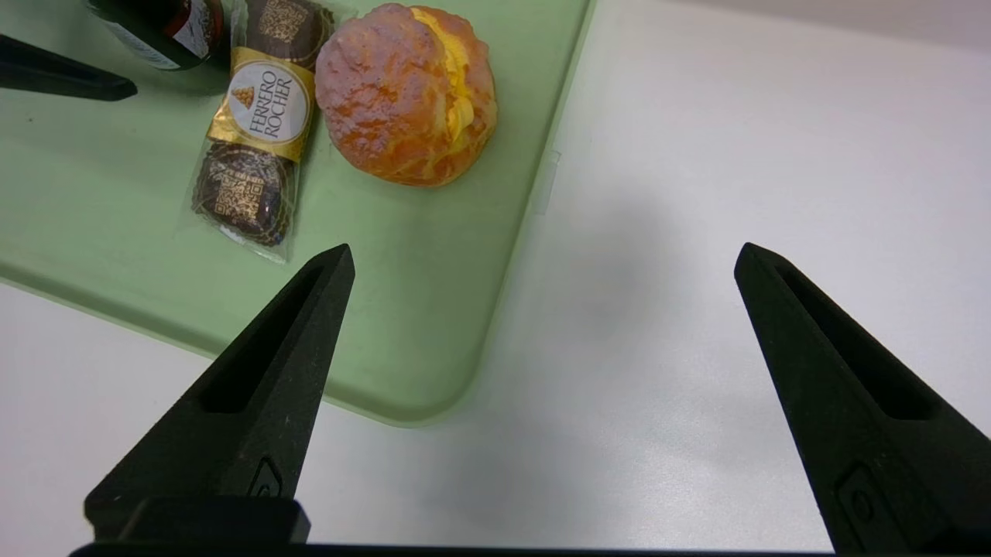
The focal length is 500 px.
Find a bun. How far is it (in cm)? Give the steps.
Pixel: (406, 93)
Opposite edges: (316, 95), (495, 95)
Size in pixels = 495 - 316 = 179 px
Real size: about 7.3 cm
Depth = focal length * real size / size in pixels = 500 * 7.3 / 179 = 20.4 cm
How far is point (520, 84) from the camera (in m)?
0.24
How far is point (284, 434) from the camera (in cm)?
8.2
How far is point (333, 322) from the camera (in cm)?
11.0
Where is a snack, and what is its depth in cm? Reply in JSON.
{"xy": [260, 131], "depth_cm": 22.1}
